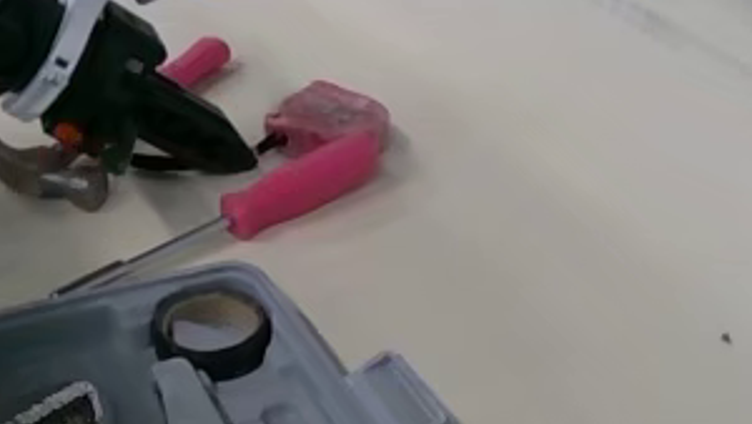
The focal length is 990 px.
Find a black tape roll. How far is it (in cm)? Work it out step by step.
Location: (214, 327)
Edges: (151, 334), (271, 334)
Size in pixels = 271 − 151 = 120 px
Real size ≈ 4.3 cm
Distance = focal length × real size / size in pixels = 990 × 4.3 / 120 = 35.5 cm
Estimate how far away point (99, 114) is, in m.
0.432
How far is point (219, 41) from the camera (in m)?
0.564
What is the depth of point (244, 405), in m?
0.341
